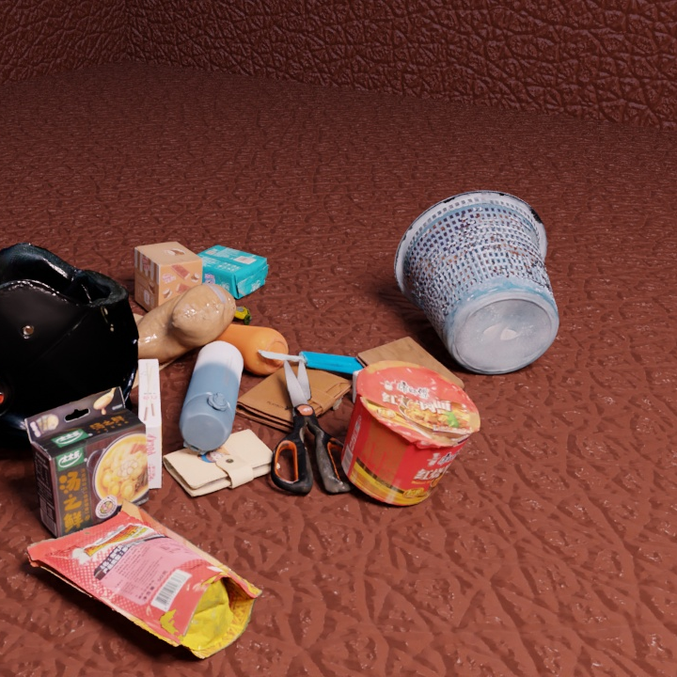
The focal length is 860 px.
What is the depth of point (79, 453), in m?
0.878
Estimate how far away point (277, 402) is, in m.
1.105
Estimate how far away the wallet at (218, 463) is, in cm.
99.4
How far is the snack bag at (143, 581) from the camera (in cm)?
81.0
